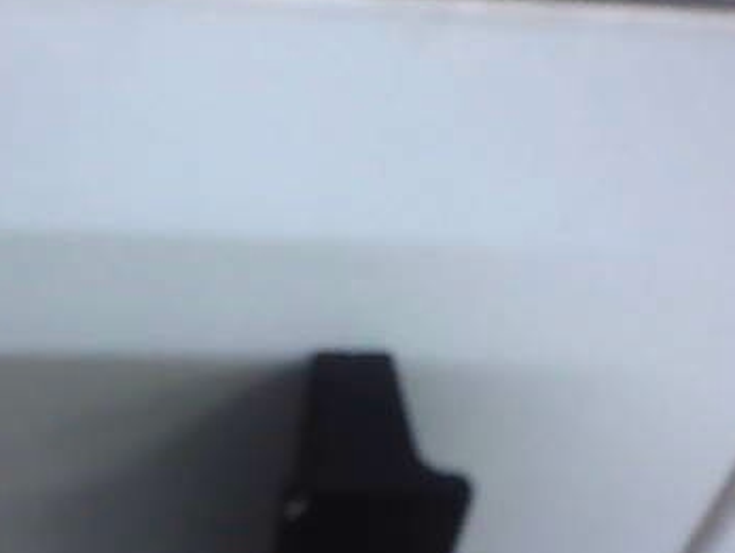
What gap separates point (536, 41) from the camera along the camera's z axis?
0.078 metres

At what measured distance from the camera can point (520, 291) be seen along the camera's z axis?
0.091m

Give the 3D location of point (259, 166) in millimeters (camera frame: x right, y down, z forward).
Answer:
(-9, -9, 79)

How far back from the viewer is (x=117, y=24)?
0.071 m

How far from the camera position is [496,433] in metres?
0.103

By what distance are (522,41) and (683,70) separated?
0.046 ft

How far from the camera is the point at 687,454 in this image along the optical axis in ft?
0.356

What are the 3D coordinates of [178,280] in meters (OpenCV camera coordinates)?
(-0.017, 0.000, 0.085)

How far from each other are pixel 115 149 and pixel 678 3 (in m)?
0.046

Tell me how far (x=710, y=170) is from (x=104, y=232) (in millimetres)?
52

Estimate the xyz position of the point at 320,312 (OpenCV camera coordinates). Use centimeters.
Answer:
(-0.4, 0.3, 8.9)

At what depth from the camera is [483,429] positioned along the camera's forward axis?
4.00 inches

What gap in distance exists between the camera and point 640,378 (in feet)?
0.330

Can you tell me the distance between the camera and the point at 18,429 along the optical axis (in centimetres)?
9.2

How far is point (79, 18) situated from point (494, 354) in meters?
0.050

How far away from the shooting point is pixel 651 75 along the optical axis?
81 mm

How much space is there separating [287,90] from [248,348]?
0.026 metres

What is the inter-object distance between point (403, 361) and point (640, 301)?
23 mm
